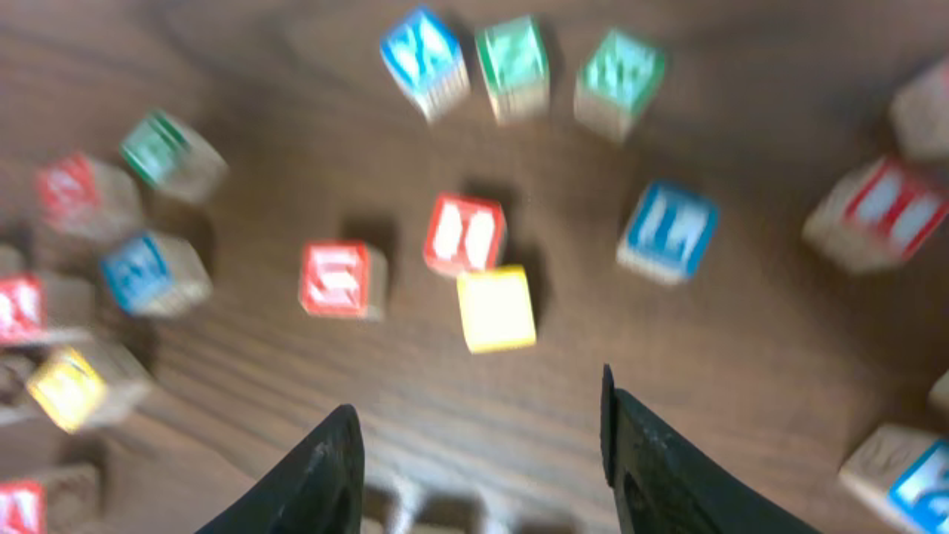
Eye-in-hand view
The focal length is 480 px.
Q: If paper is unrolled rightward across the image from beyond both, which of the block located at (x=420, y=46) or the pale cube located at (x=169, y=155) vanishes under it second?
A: The block
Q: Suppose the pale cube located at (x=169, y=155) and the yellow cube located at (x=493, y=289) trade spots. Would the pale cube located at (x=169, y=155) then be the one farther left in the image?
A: No
